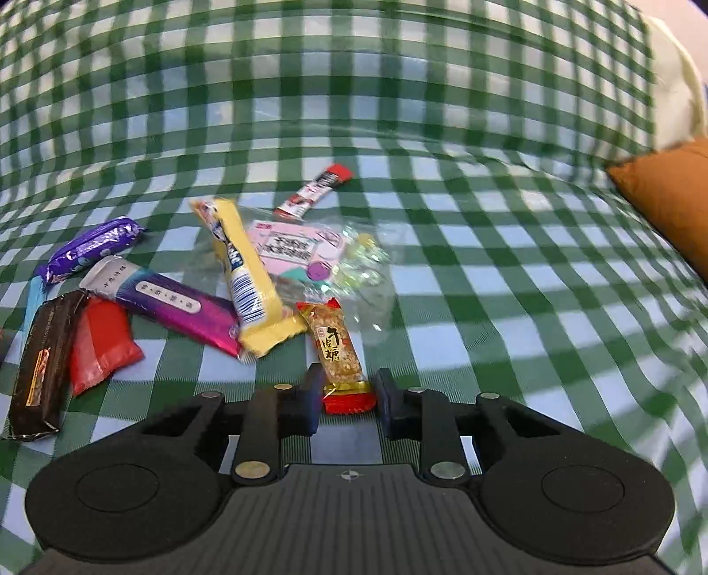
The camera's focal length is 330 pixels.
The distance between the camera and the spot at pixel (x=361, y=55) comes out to 32.6 cm.
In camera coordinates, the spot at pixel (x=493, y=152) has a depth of 39.3 cm.
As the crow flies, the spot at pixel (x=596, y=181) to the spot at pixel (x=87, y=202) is 74.6 cm.
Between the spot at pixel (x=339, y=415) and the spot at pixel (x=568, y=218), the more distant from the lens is the spot at pixel (x=568, y=218).
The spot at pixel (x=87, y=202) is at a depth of 29.3 cm.
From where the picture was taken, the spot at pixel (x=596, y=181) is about 42.1 cm away.
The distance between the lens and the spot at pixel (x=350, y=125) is 37.7 cm.
